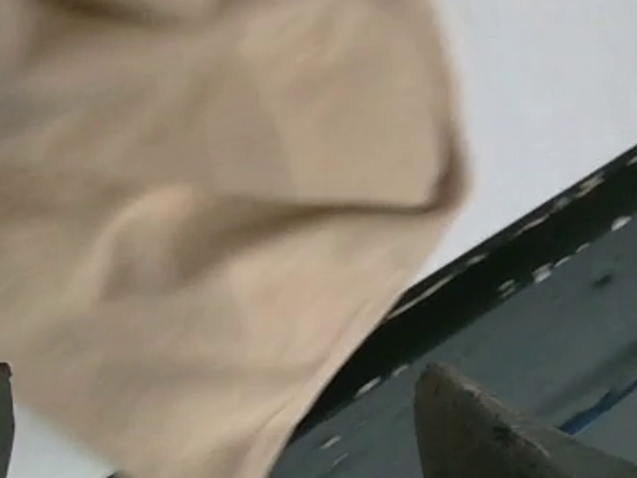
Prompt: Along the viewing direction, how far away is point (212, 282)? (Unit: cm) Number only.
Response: 19

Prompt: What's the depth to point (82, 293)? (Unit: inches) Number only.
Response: 7

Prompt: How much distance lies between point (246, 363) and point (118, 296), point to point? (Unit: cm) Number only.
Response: 4

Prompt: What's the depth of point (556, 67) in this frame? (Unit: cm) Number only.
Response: 24

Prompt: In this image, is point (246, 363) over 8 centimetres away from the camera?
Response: Yes.

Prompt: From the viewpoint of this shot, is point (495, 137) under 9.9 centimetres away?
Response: No.

